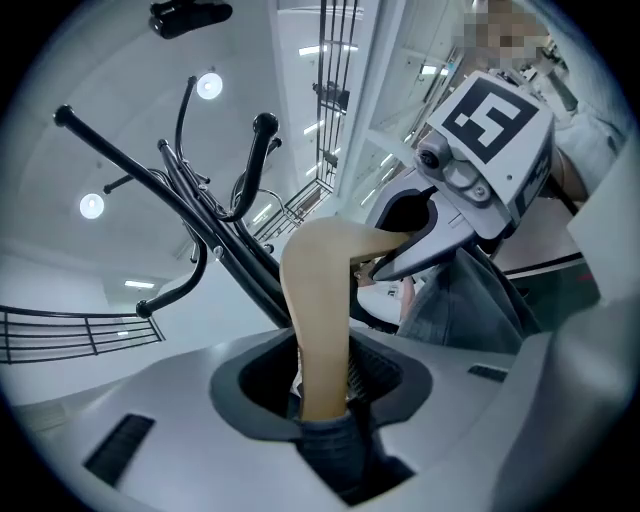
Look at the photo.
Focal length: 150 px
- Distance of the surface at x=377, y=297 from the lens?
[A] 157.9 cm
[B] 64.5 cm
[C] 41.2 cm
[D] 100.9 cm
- [D] 100.9 cm
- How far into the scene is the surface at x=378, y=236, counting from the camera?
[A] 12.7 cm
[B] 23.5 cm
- [A] 12.7 cm
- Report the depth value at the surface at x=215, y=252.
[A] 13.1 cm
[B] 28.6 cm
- [A] 13.1 cm
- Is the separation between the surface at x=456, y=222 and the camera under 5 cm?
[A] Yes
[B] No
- [B] No
